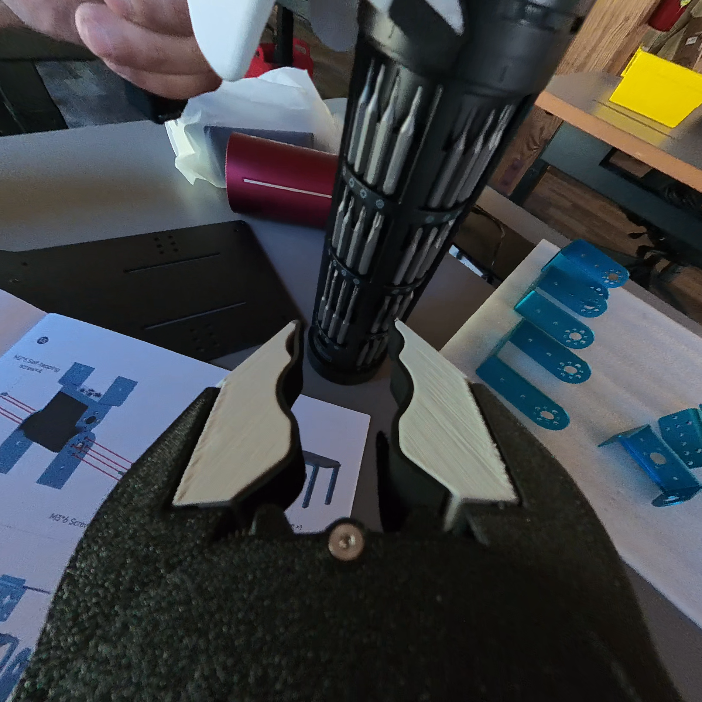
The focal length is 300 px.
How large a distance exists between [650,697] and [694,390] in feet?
1.143

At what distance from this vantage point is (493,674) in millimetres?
38

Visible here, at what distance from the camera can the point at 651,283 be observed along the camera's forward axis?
151.9 centimetres

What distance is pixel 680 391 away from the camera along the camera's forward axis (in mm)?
261

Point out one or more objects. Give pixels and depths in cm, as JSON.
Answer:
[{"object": "black plate", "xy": [156, 281], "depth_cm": 21.4}, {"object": "white foam sheet", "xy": [647, 534], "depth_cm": 18.6}, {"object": "red tube", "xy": [279, 189], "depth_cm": 24.0}, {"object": "manual", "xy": [41, 389], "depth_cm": 15.7}, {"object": "holder", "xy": [394, 235], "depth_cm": 11.0}]

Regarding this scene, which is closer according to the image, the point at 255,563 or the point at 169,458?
the point at 255,563

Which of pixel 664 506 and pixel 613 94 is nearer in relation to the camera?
pixel 664 506

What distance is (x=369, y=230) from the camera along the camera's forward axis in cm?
11.3

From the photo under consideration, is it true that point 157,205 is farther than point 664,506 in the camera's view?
Yes

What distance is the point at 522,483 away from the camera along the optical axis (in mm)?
65

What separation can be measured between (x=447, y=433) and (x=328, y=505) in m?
0.111

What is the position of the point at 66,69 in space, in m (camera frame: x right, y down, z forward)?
(-1.771, -1.749, 1.845)

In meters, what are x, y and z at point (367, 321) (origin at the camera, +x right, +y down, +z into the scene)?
(0.008, -0.015, 0.151)

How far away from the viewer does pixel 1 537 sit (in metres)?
0.125

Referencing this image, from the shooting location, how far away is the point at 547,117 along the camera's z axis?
1.785 meters

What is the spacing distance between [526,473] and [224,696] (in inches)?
2.54

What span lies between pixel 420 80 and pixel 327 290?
3.60 inches

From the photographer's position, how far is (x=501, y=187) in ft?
6.998
